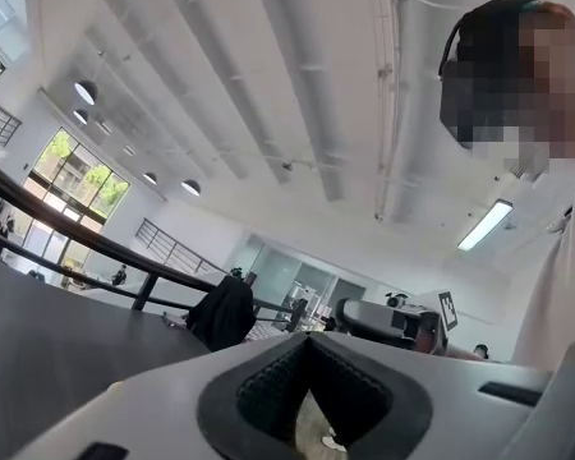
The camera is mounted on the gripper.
What's the depth of the point at <239, 217> in this frame? I need it in feet. Return JSON.
=> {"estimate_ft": 15.3}
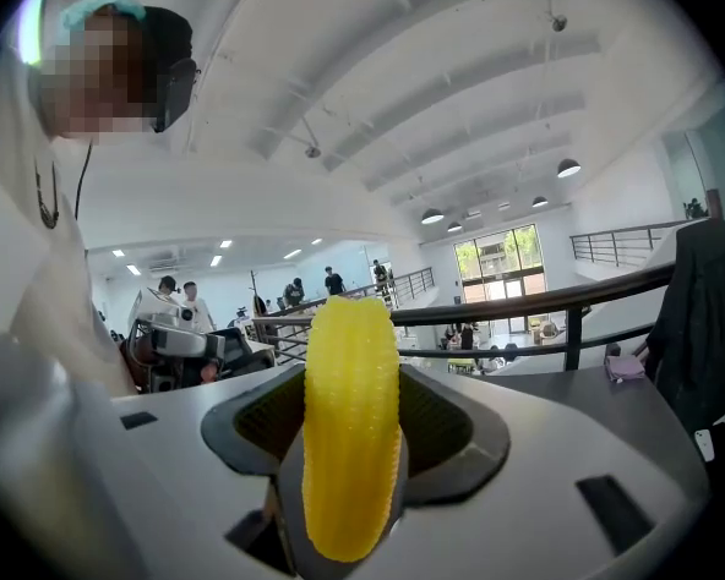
What's the depth of the point at <390, 334> in this frame? I need it in feet. Return JSON.
=> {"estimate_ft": 0.3}
